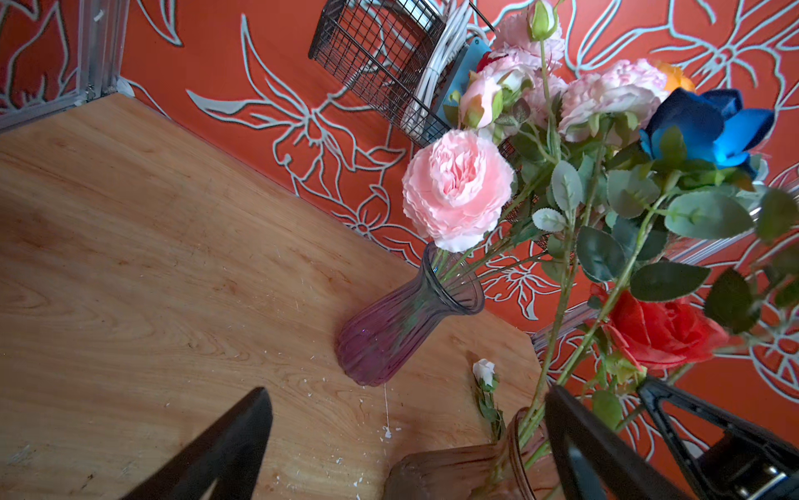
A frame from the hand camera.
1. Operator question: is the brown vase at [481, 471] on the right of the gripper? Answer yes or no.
yes
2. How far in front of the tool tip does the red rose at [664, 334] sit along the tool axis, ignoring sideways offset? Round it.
Approx. 7 centimetres.
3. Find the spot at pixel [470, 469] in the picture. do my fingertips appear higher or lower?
In the picture, the fingertips appear higher than the spot at pixel [470, 469].
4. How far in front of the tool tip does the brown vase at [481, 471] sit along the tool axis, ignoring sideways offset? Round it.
Roughly 9 centimetres ahead of the tips.
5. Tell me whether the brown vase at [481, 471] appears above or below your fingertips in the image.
The brown vase at [481, 471] appears below the fingertips in the image.
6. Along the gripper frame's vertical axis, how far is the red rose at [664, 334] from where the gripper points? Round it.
You'd move 4 centimetres down.
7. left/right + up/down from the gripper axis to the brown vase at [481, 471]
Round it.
Shift 8 centimetres right and 23 centimetres down.
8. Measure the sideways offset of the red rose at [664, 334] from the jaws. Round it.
Looks like 17 centimetres right.
